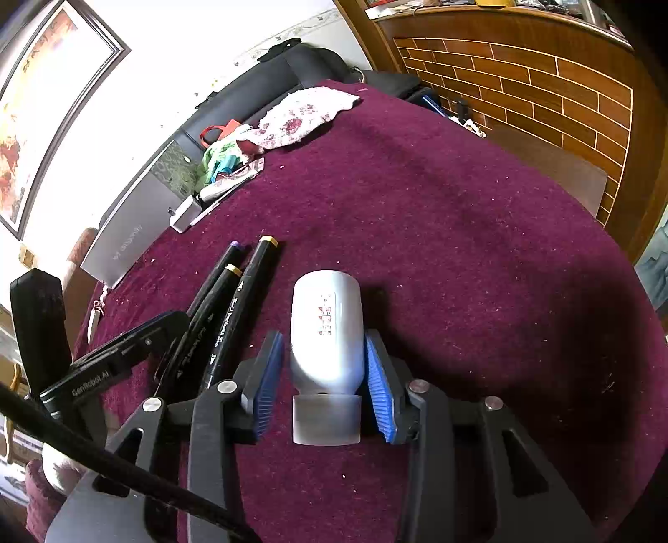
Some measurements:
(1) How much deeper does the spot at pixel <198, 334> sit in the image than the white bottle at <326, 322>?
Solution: 70 millimetres more distance.
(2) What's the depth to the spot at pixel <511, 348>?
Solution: That's 85 millimetres.
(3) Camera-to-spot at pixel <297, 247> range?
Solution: Somewhere near 188 millimetres.
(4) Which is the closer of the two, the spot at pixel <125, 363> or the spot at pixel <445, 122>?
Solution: Going with the spot at pixel <125, 363>.
